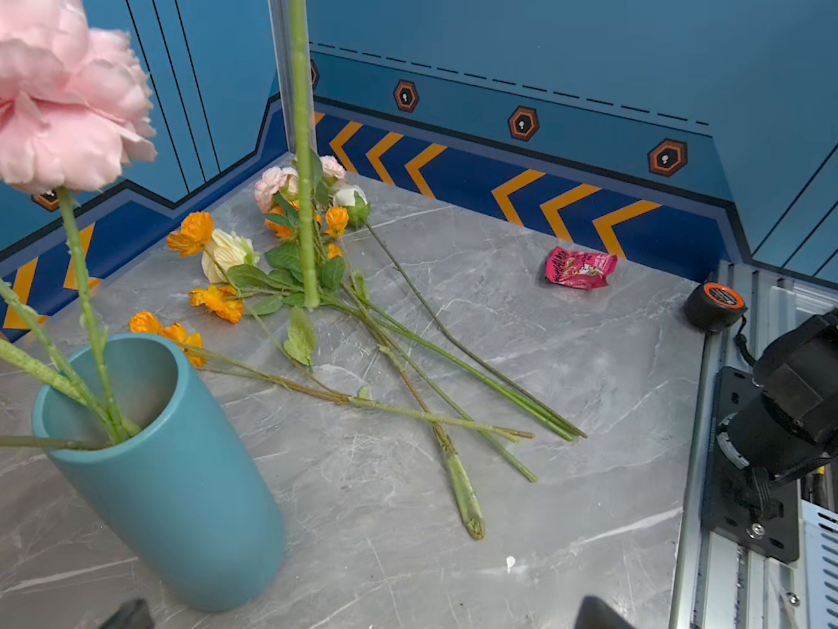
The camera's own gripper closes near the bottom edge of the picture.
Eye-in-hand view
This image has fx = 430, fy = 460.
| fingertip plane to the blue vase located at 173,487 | 11 cm |
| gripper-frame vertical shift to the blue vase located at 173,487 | down: 6 cm |
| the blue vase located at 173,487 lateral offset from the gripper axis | left: 9 cm |
